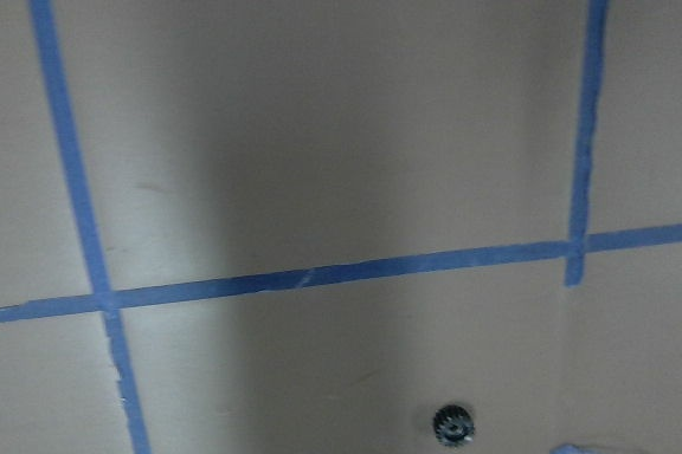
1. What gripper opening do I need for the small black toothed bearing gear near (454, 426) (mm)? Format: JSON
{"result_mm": 22}
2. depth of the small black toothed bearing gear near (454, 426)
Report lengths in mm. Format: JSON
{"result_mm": 312}
